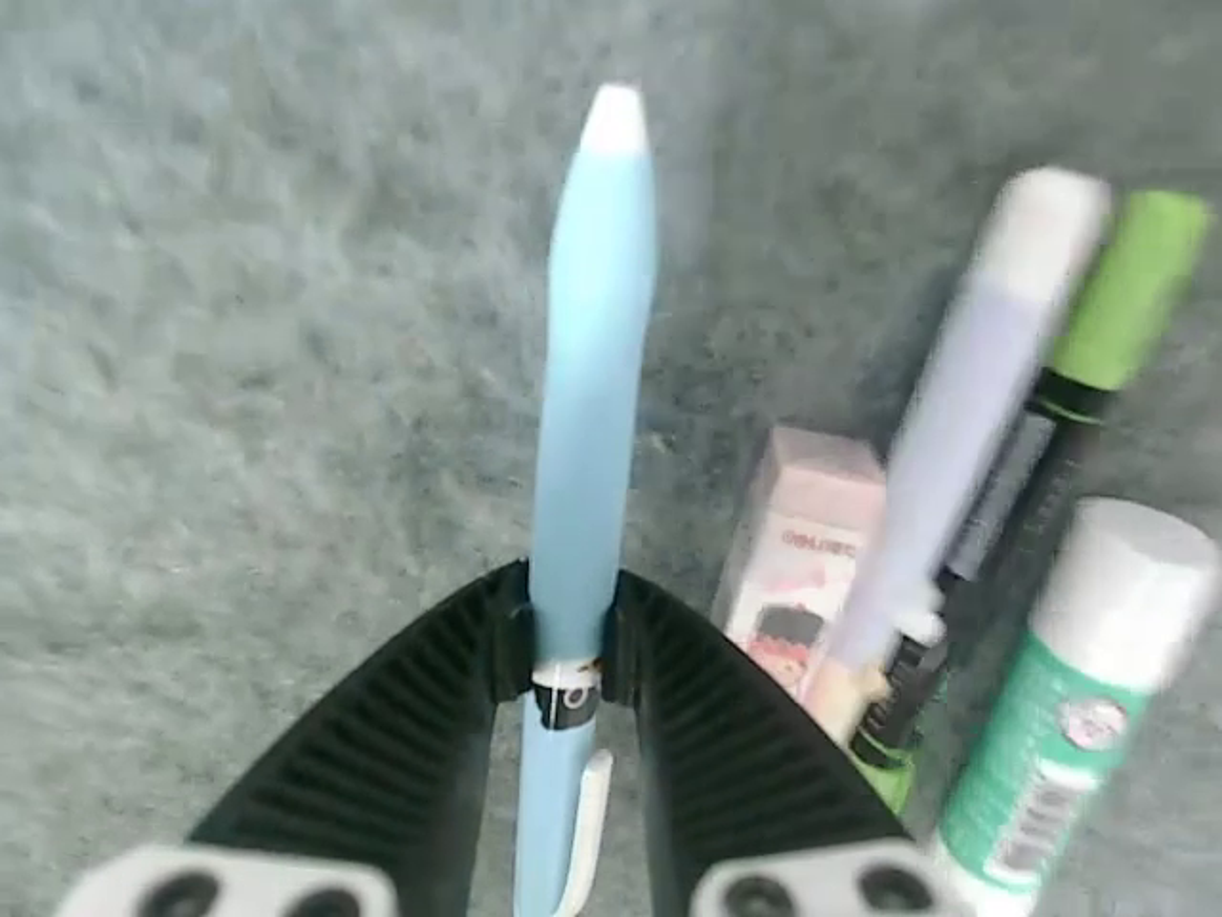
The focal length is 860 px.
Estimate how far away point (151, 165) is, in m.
0.124
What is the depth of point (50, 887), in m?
0.195
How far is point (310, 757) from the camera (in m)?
0.088
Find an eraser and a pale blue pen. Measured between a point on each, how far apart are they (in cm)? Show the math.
Eraser: pixel (802, 545), depth ≈ 12.7 cm
Pale blue pen: pixel (589, 344), depth ≈ 10.2 cm
Difference across the image ≈ 4.0 cm
Depth difference = 12.7 − 10.2 = 2.5 cm
Straight-line distance = √(difference across the image² + depth difference²) = √(4.0² + 2.5²) = 4.7 cm
